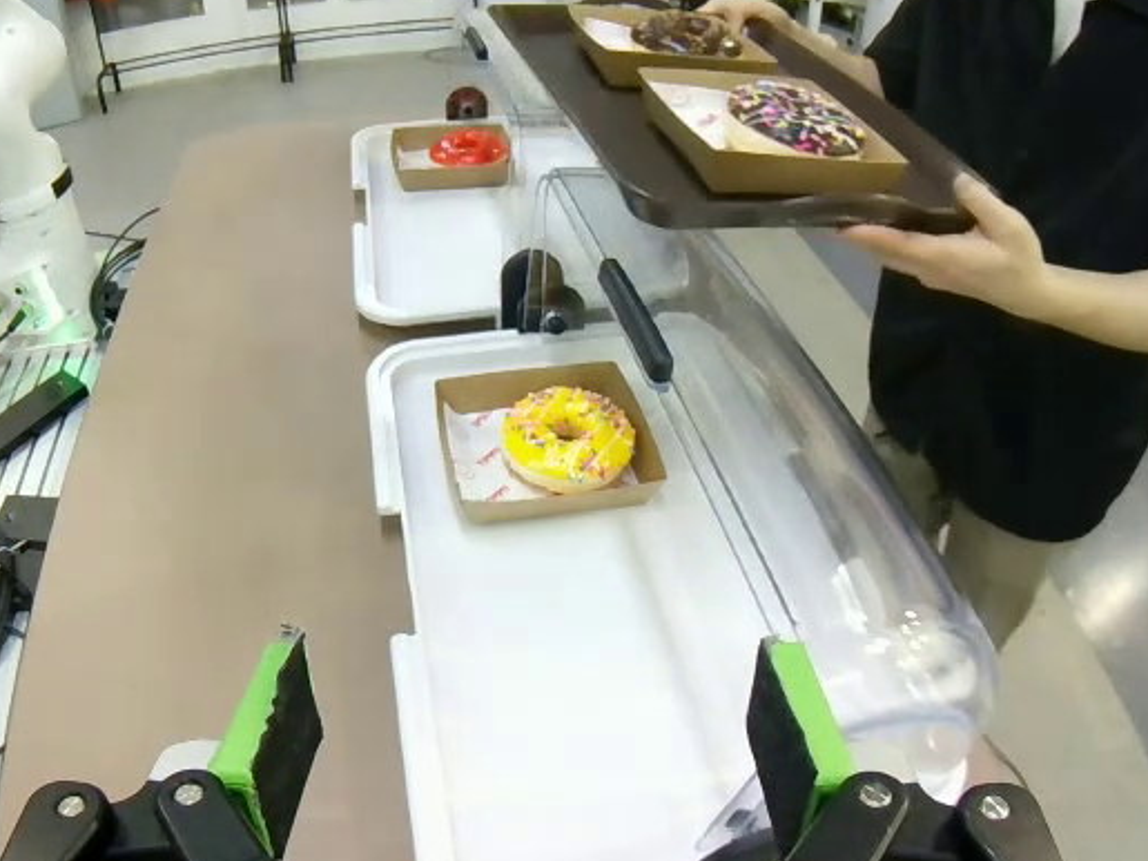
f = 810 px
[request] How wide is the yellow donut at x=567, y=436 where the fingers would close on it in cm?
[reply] 9.0 cm
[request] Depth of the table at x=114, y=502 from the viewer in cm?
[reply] 56.5 cm
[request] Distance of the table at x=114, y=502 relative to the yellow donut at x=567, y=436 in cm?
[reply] 34.2 cm
